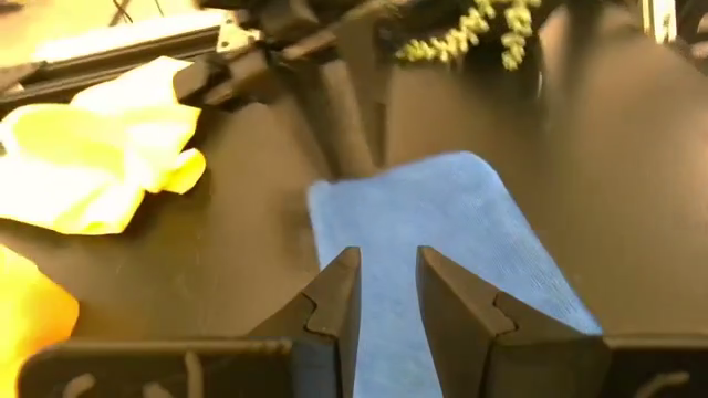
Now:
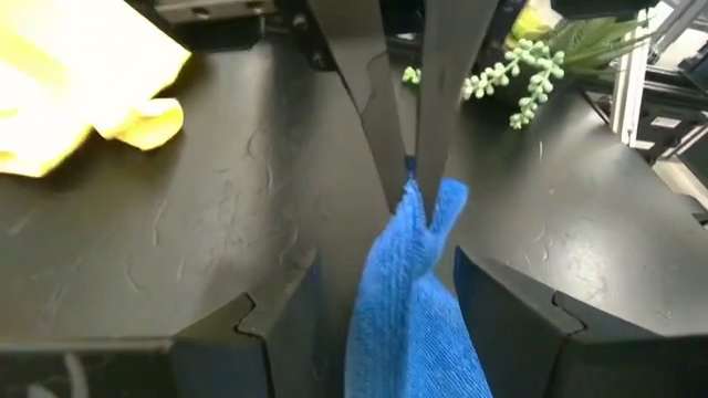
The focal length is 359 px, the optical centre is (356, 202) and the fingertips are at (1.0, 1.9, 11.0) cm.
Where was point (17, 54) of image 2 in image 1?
[87, 154]
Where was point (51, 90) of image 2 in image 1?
[113, 170]
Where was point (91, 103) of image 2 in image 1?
[138, 172]
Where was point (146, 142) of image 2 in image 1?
[183, 187]
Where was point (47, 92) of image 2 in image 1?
[111, 173]
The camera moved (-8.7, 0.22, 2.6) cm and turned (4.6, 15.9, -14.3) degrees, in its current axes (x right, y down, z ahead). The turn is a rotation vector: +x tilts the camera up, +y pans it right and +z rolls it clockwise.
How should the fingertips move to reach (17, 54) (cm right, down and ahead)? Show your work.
Same point in image 1: (87, 154)
Lens distortion: small
Without the rotation = (87, 154) rotated by (-4.6, -15.9, 14.3) degrees = (-81, 75)
Disparity in x = -81 - 17 = -98 px
Pixels from centre = -81 - 356 = -437 px
Depth = (focal length * move right - pixels from centre * move ahead) / disparity = (359 * (-8.7) - (-437) * 2.6) / (-98) = (-3123.3 - (-1136.2)) / (-98) = -1987.1 / (-98) = 20.3 cm
Right of the camera ≈ -19.4 cm
Down from the camera ≈ -8.4 cm
From the fingertips = (right, down, depth) - fingertips = (-19.4, -8.4, 20.3) - (1.0, 1.9, 11.0) = (-20.4, -10.3, 9.3) cm
Would closing now pinch that exact spot? no
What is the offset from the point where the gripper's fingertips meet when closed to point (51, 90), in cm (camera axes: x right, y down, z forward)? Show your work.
Same point in image 1: (113, 170)
Lens distortion: small
Without the rotation = (113, 170) rotated by (-4.6, -15.9, 14.3) degrees = (-47, 105)
Disparity in x = -47 - 51 = -98 px
Pixels from centre = -47 - 356 = -403 px
Depth = (focal length * move right - pixels from centre * move ahead) / disparity = (359 * (-8.7) - (-403) * 2.6) / (-98) = (-3123.3 - (-1047.8)) / (-98) = -2075.5 / (-98) = 21.2 cm
Right of the camera ≈ -18.3 cm
Down from the camera ≈ -6.7 cm
From the fingertips = (right, down, depth) - fingertips = (-18.3, -6.7, 21.2) - (1.0, 1.9, 11.0) = (-19.3, -8.6, 10.2) cm
Would closing now pinch that exact spot? no
